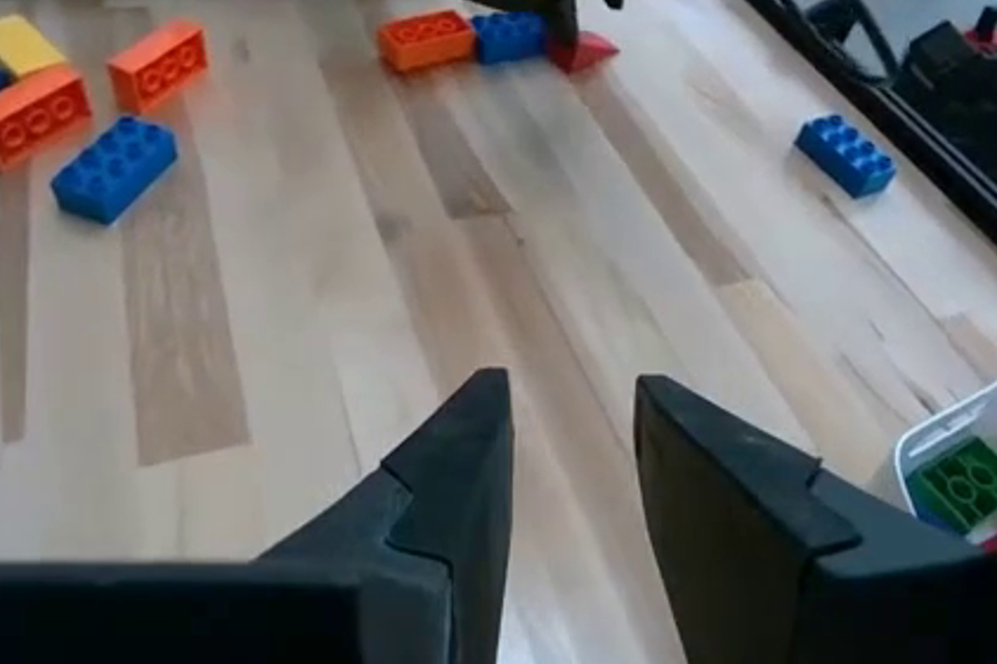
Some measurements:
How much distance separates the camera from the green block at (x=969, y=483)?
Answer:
13.8in
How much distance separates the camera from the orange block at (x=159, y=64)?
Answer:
18.8in
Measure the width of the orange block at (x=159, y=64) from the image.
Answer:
1.4in
